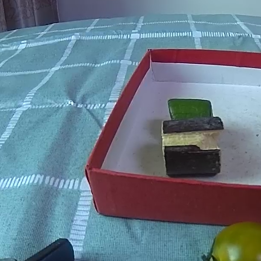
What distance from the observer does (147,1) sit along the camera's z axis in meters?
1.132

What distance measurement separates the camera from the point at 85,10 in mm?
1235

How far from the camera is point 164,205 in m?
0.157

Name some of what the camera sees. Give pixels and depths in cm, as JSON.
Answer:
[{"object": "green tomato", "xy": [248, 259], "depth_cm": 11.0}]

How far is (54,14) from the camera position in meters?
1.274

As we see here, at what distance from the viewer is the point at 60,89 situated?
1.055 feet

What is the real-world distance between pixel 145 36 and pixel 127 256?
1.221 feet

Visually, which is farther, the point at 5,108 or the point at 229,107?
the point at 5,108

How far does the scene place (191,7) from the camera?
108.8 centimetres

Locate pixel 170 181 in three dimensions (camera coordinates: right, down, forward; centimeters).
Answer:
(1.9, 2.4, 14.6)

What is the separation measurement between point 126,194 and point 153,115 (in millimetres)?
112

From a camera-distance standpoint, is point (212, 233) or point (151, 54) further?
point (151, 54)

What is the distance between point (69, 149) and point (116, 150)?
0.150ft

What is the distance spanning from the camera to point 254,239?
11.2 cm

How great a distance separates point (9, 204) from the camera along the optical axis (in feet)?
0.622

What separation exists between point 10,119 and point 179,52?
173 millimetres

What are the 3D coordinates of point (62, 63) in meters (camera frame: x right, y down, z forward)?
(-0.088, -0.086, 0.395)

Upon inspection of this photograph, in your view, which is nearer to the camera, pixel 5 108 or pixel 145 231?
pixel 145 231
